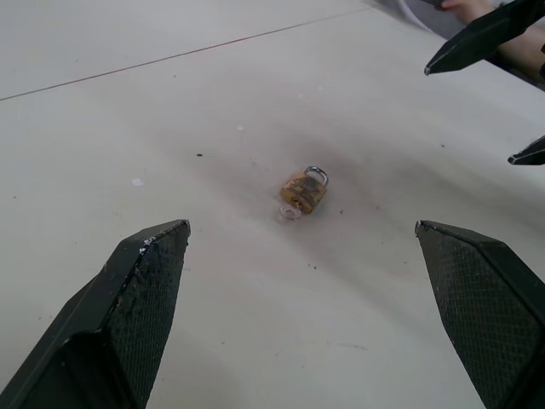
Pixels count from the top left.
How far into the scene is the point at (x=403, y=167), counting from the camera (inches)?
10.9 inches.
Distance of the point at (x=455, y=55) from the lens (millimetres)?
192 millimetres.
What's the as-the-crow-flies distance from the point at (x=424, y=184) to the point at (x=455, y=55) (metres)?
0.104 metres.
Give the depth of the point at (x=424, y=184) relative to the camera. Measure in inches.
10.6 inches.
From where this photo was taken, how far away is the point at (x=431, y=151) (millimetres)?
311 millimetres.
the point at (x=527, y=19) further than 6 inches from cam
Yes.
